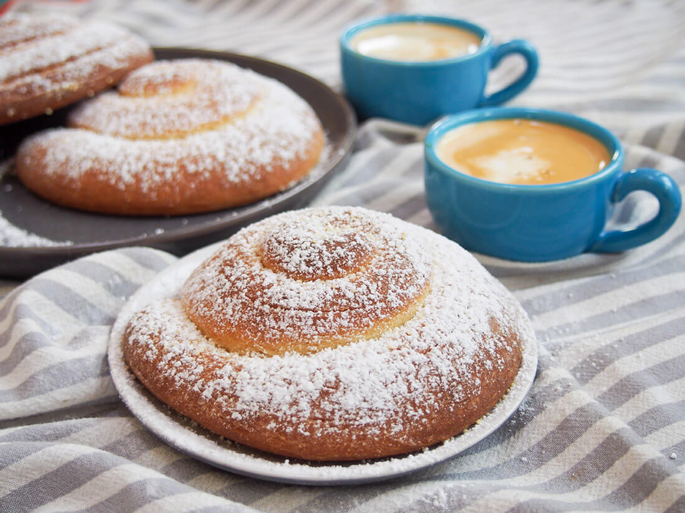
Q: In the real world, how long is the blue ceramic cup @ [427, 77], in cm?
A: 11.1 centimeters
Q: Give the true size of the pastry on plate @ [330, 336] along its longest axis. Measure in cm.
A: 14.1 centimeters
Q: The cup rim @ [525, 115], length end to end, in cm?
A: 9.3 centimeters
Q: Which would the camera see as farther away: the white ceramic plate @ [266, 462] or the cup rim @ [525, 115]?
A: The cup rim
